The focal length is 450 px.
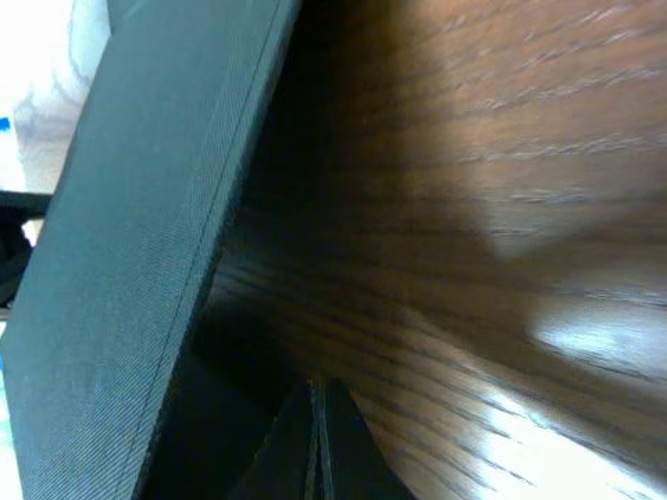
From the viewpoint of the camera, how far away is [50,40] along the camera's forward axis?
0.384m

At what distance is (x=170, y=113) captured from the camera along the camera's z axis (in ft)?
0.400

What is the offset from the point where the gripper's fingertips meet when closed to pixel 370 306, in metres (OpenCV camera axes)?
(0.014, -0.020, 0.024)

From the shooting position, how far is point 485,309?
9.2 centimetres

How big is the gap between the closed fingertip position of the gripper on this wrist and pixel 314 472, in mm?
26

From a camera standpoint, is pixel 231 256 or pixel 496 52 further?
pixel 231 256

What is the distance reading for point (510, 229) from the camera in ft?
0.276

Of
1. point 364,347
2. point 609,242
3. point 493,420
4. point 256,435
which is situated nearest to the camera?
point 609,242

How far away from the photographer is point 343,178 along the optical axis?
0.117 meters

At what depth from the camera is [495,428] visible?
0.095 meters

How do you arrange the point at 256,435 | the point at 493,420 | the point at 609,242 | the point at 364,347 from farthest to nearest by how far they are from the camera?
the point at 256,435, the point at 364,347, the point at 493,420, the point at 609,242

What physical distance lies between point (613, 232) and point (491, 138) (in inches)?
1.03

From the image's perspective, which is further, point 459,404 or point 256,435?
point 256,435

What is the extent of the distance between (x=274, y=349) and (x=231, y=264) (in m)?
0.039

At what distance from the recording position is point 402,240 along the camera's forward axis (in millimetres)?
106

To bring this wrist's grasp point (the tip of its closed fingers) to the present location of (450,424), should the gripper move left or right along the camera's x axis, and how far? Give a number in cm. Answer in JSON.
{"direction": "right", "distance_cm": 3.1}

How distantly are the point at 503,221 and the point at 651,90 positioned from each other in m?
0.030

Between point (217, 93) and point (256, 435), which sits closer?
point (217, 93)

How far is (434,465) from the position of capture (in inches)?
4.36

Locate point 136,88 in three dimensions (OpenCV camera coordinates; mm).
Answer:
(-72, -59, 161)

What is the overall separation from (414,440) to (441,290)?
0.042m

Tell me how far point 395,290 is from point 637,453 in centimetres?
5.4

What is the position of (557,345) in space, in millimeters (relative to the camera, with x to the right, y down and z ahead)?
(39, 17, 81)

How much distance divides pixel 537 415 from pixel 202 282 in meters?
0.068

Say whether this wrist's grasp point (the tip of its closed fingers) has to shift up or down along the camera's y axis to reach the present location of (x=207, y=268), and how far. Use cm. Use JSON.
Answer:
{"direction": "up", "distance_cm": 3.1}

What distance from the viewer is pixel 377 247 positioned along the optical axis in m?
0.112

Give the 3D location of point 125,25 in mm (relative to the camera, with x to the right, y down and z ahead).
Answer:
(-104, -113, 219)
